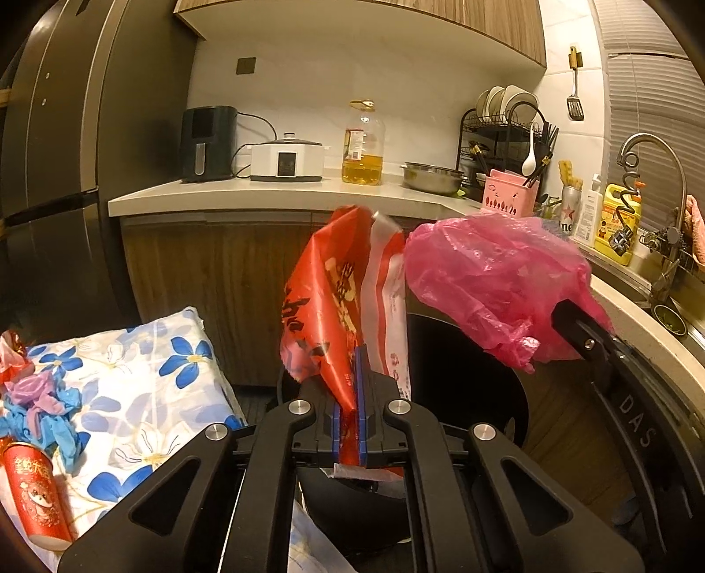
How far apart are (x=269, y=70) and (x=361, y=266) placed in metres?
1.259

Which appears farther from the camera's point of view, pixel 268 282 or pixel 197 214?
pixel 268 282

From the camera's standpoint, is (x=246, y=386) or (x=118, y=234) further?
(x=246, y=386)

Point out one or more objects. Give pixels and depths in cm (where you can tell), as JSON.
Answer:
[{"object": "flower-print cloth", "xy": [146, 375], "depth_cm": 26.7}, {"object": "red paper cup", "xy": [37, 498]}, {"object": "red printed wrapper", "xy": [328, 300], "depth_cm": 11.1}]

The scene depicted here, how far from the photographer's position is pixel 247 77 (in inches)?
34.70

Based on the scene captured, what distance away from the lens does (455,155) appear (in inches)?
45.82

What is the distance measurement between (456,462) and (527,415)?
0.589 feet

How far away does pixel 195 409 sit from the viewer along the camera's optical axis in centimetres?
24.2

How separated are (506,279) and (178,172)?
1.307 metres

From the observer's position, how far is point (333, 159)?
43.90 inches

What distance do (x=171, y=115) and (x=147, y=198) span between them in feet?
1.800

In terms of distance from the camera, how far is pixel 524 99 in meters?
0.694

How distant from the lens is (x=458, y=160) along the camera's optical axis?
1.159m

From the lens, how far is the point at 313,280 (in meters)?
0.113

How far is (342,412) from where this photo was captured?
0.084 m

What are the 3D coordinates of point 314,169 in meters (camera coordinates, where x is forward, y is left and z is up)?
(0.887, 0.127, 0.419)

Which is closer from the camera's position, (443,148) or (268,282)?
(268,282)

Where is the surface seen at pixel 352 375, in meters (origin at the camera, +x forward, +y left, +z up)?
(0.097, -0.001, -0.032)
